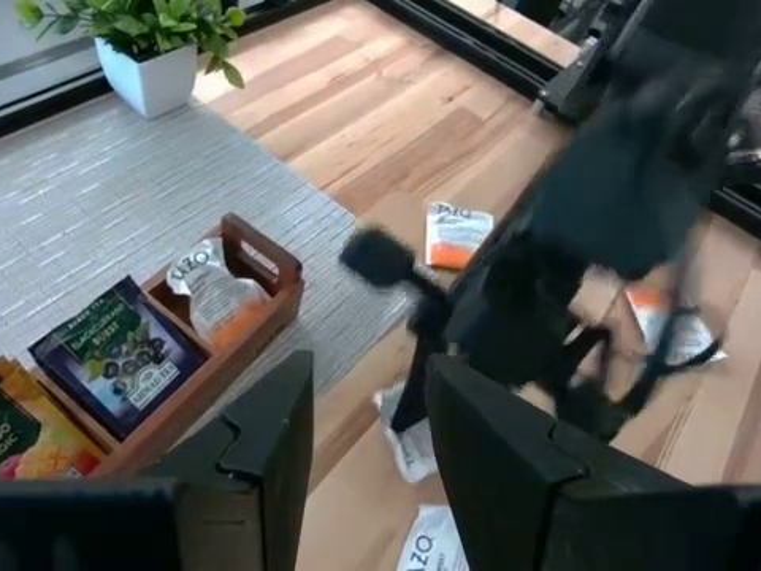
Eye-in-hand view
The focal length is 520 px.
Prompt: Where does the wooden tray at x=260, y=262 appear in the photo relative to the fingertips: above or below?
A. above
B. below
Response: A

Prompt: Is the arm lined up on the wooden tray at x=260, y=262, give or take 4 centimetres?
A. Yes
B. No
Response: B

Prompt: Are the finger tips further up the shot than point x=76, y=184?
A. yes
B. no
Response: B

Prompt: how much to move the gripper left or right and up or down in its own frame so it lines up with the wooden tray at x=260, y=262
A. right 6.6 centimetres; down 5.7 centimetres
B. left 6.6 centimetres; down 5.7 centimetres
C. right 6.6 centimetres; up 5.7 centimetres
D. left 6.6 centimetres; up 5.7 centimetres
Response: B

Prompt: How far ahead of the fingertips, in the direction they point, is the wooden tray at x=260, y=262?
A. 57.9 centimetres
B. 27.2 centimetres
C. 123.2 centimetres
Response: B

